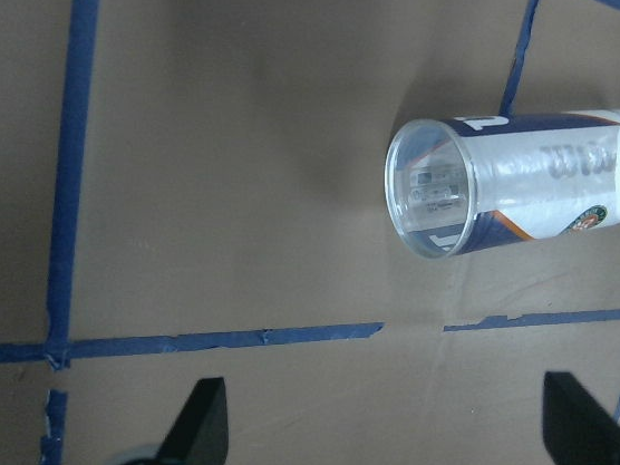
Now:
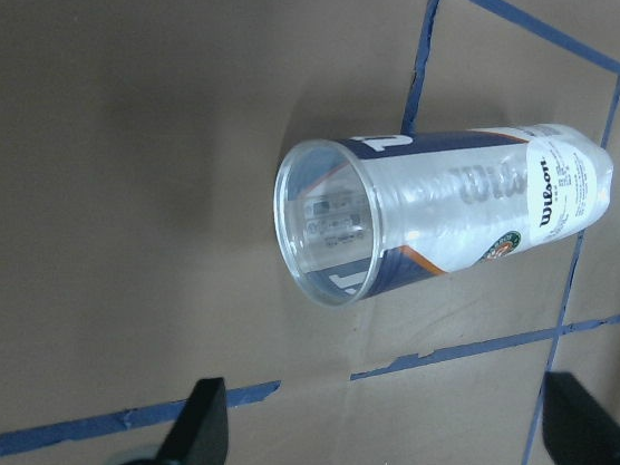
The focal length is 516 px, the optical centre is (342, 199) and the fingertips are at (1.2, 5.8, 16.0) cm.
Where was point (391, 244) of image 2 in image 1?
[484, 208]
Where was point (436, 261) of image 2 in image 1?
[524, 226]
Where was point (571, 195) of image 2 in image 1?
out of view
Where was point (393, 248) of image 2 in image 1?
[485, 211]
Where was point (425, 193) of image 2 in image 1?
[516, 167]
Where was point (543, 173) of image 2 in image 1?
out of view
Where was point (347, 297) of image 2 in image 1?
[443, 252]
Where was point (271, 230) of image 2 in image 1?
[382, 194]
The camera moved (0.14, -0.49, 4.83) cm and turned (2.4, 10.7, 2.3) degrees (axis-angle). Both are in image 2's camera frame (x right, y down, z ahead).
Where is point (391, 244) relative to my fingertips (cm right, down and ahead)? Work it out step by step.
Match in image 1: (484, 208)
Lens distortion: small
Without the rotation = (484, 208) rotated by (-2.4, -10.7, -2.3) degrees = (385, 225)
Parallax in y = 225 - 244 = -19 px
Pixels from centre = 225 - 199 = 26 px
Depth = (focal length * move down - pixels from centre * move ahead) / parallax = (516 * (-0.49) - 26 * 4.83) / (-19) = (-252.84 - 125.58) / (-19) = -378.42 / (-19) = 19.9 cm
Right of the camera = (x - centre x) * depth / focal length = (391 - 342) * 19.9 / 516 = 1.9 cm
Down from the camera = (y - centre y) * depth / focal length = (244 - 199) * 19.9 / 516 = 1.7 cm
From the fingertips = (right, down, depth) - fingertips = (1.9, 1.7, 19.9) - (1.2, 5.8, 16.0) = (0.7, -4.1, 3.9) cm
Would the fingertips close on that exact spot? no
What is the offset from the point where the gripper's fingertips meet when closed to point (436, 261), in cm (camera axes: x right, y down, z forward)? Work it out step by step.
Match in image 1: (524, 226)
Lens distortion: small
Without the rotation = (524, 226) rotated by (-2.4, -10.7, -2.3) degrees = (423, 241)
Parallax in y = 241 - 261 = -20 px
Pixels from centre = 241 - 199 = 42 px
Depth = (focal length * move down - pixels from centre * move ahead) / parallax = (516 * (-0.49) - 42 * 4.83) / (-20) = (-252.84 - 202.86) / (-20) = -455.7 / (-20) = 22.8 cm
Right of the camera = (x - centre x) * depth / focal length = (436 - 342) * 22.8 / 516 = 4.2 cm
Down from the camera = (y - centre y) * depth / focal length = (261 - 199) * 22.8 / 516 = 2.7 cm
From the fingertips = (right, down, depth) - fingertips = (4.2, 2.7, 22.8) - (1.2, 5.8, 16.0) = (3.0, -3.1, 6.8) cm
Would the fingertips close on that exact spot? no
